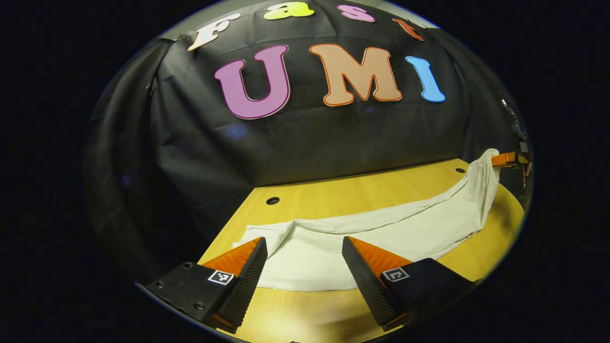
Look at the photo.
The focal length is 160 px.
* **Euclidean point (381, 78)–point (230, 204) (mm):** 890
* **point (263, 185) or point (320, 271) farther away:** point (263, 185)
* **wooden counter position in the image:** (333, 190)
